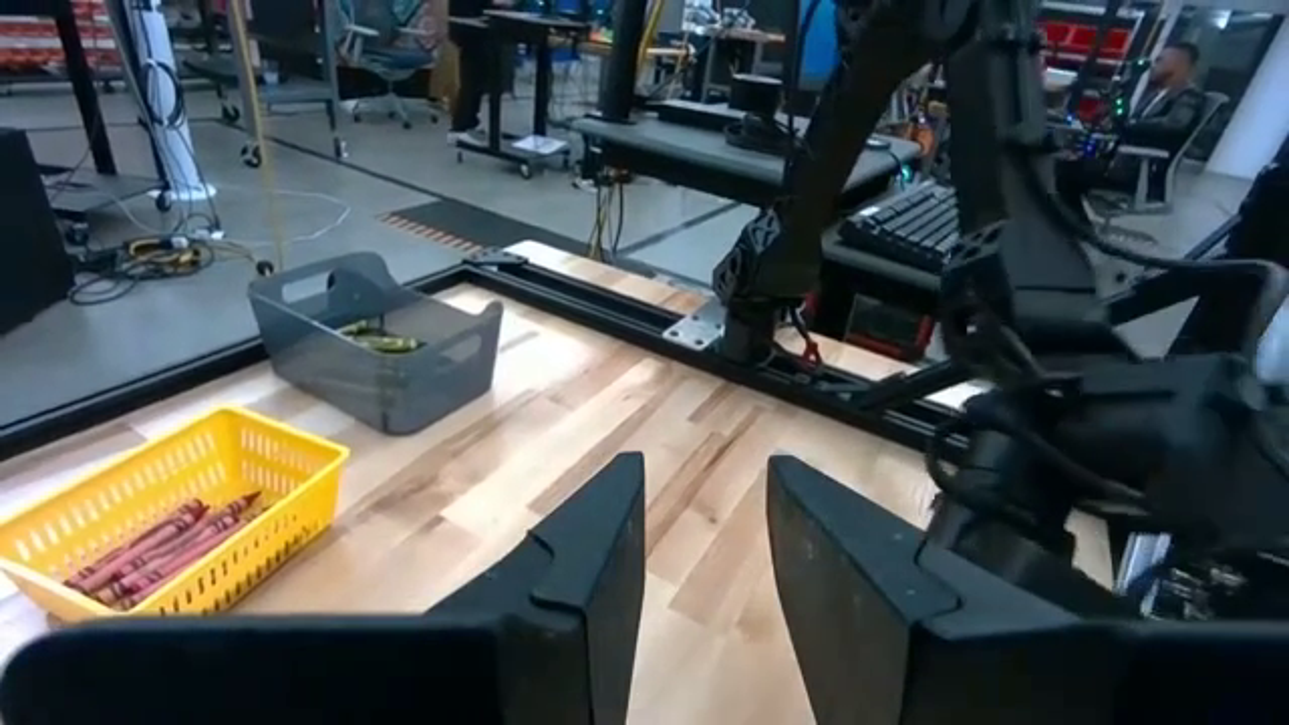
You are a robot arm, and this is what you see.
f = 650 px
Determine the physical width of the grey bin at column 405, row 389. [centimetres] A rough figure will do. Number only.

21

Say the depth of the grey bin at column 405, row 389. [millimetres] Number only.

514

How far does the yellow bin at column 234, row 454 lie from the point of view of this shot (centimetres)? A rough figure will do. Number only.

45

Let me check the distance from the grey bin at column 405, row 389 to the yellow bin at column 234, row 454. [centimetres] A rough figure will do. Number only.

12

